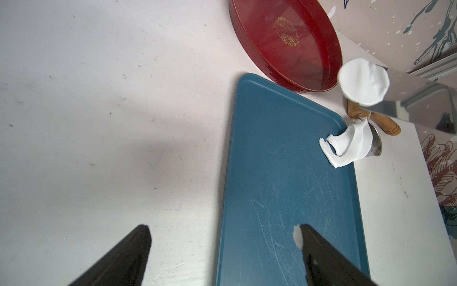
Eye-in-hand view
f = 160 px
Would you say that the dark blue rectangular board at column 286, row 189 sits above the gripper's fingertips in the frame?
yes
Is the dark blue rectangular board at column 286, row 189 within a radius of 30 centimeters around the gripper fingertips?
yes
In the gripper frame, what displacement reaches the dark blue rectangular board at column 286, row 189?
9.1 centimeters right / 8.1 centimeters down / 11.9 centimeters forward
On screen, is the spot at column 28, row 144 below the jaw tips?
no
